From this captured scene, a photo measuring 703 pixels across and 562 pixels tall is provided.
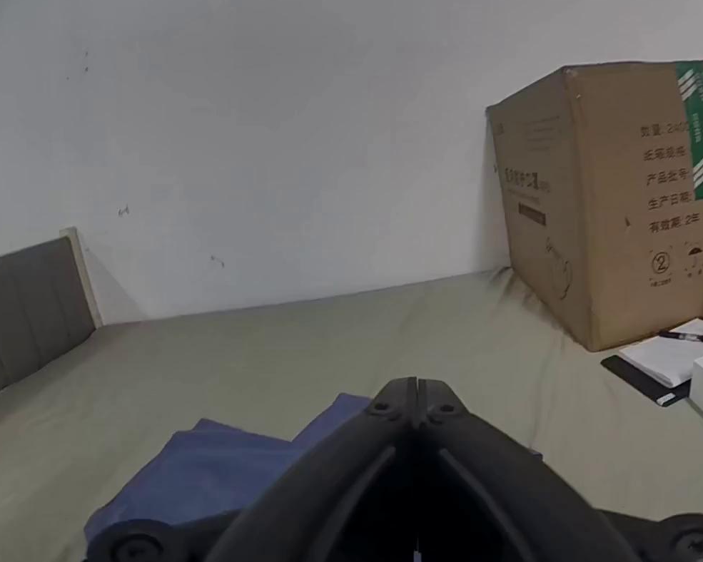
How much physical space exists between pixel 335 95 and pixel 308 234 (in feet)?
1.41

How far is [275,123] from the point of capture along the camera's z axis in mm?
1155

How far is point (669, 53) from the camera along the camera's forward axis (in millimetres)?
913

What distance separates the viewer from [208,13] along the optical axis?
107.4 centimetres

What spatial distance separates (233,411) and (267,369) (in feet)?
0.53

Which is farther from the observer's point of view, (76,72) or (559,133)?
(76,72)

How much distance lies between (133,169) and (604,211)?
1376 millimetres

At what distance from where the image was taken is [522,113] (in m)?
0.76

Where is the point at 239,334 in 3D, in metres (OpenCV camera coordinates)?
(-0.305, 0.151, 1.088)

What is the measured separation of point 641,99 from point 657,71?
2.51 inches

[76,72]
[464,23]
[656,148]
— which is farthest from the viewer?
[76,72]

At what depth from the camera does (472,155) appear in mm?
1119

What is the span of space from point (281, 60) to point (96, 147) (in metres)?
0.75

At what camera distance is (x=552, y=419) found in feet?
1.64

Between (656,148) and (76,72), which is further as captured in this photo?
(76,72)

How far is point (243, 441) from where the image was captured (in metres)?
0.60

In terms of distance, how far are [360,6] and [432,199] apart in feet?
2.08

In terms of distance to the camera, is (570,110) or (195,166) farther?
(195,166)

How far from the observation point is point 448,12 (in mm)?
995

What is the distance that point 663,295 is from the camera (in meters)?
0.58

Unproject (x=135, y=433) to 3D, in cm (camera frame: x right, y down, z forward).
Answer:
(-39.7, 28.8, 66.2)

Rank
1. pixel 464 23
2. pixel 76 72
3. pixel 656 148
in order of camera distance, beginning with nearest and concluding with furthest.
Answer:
pixel 656 148, pixel 464 23, pixel 76 72

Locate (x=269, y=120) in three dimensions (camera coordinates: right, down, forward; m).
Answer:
(-0.260, -0.475, 1.155)
